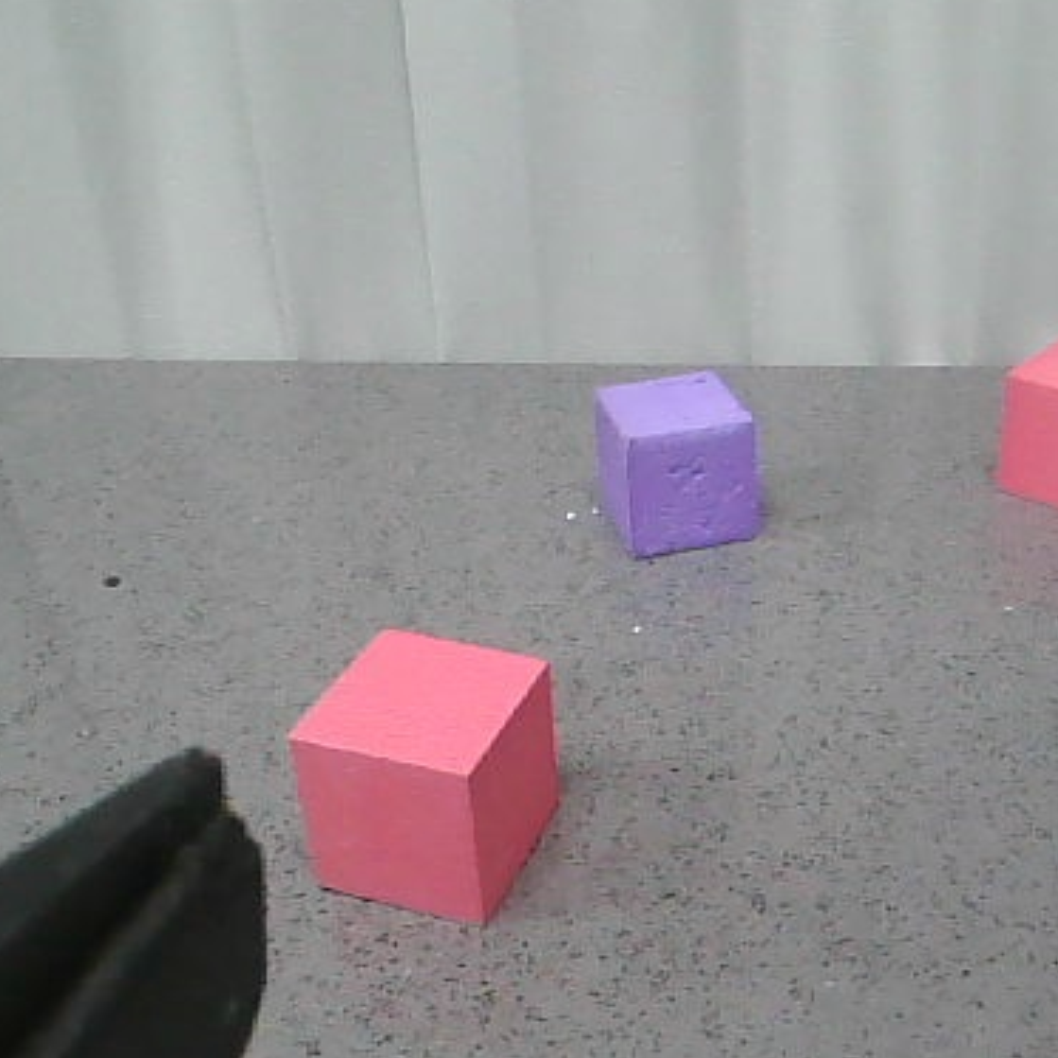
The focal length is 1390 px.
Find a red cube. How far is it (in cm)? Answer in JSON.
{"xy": [426, 750], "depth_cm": 40.6}
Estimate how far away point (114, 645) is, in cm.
56.6
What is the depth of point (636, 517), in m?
0.606
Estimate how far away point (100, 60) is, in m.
0.742
